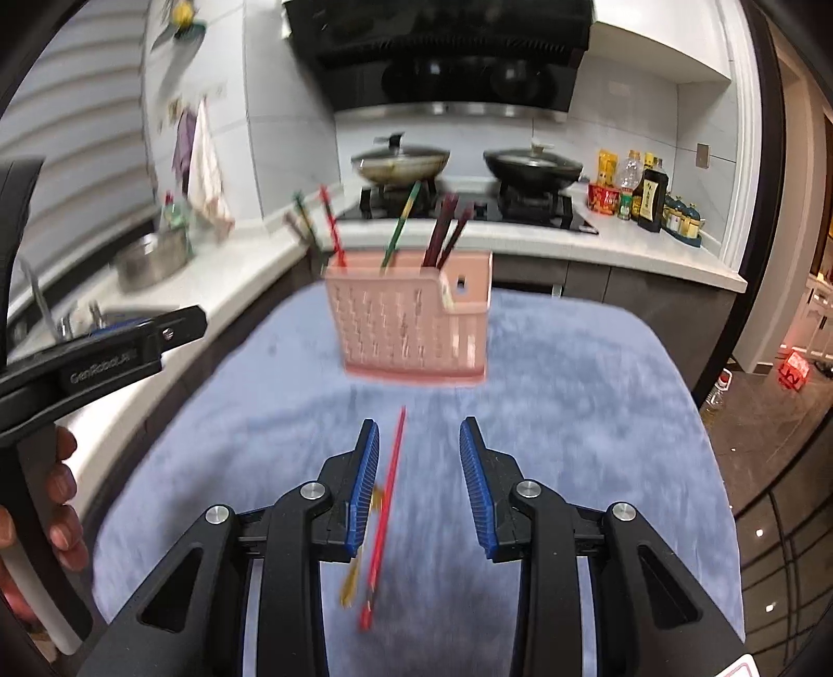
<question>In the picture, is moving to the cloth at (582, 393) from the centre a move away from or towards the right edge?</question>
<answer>Towards.</answer>
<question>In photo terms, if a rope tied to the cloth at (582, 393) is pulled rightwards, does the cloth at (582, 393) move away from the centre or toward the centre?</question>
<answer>Away from the centre.</answer>
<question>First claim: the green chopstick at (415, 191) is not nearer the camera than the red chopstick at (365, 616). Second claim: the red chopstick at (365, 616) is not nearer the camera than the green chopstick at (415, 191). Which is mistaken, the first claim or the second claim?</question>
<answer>The second claim.</answer>
